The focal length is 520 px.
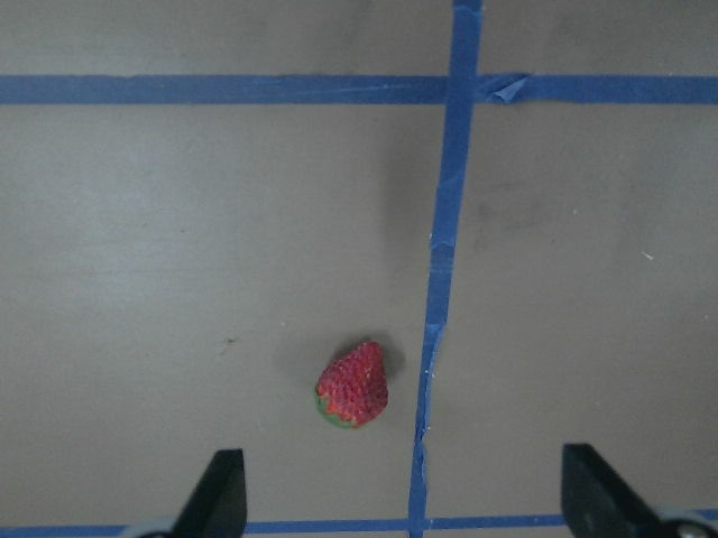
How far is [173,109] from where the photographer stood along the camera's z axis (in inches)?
7.36

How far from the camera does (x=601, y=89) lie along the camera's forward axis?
189 mm

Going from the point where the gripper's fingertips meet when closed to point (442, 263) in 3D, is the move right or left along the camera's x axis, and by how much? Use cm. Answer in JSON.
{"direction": "right", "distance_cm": 2.2}

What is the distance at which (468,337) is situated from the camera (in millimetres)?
239

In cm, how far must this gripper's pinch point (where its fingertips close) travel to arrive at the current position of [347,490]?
13.9

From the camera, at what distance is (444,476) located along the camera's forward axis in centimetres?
28.1

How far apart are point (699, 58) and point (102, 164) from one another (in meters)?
0.221

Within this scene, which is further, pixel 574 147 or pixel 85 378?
pixel 85 378

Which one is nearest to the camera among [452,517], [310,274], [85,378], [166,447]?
[310,274]

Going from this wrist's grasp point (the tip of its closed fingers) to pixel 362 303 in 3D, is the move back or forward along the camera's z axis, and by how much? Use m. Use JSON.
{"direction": "forward", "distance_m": 0.068}

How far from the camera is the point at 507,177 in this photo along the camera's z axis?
20.3cm

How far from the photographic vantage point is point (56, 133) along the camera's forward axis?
7.46 inches

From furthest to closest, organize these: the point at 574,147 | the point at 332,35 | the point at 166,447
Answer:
the point at 166,447
the point at 574,147
the point at 332,35

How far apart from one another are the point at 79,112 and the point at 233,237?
70 mm

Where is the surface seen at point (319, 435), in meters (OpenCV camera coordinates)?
(-0.021, 0.084, 0.264)

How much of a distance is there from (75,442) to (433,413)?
18.0 centimetres

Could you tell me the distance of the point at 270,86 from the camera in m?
0.185

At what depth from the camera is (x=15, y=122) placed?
7.36 inches

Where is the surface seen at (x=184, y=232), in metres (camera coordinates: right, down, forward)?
(-0.071, -0.015, 0.209)

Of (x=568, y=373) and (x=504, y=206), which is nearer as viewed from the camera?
(x=504, y=206)

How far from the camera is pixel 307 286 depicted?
0.732 ft

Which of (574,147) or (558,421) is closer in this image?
(574,147)

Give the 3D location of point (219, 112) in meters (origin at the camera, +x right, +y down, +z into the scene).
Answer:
(-0.051, -0.057, 0.188)

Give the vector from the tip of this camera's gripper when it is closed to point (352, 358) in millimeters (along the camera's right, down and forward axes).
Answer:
(-16, -20, 68)

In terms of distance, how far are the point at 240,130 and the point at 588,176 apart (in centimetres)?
13.5

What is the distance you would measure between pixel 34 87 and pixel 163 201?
0.057 m

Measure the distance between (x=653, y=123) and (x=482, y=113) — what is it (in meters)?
0.065
